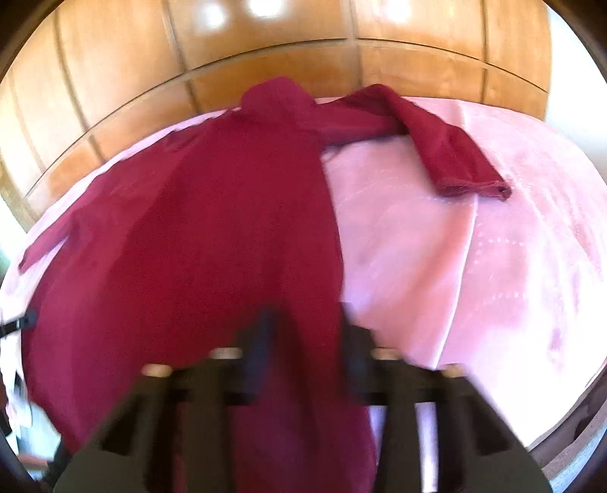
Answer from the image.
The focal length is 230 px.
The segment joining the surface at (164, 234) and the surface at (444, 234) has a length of 217 millimetres.
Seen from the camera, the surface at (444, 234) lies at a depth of 142 millimetres.
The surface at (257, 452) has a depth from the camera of 80 millimetres.
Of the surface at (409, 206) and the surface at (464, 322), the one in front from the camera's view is the surface at (464, 322).
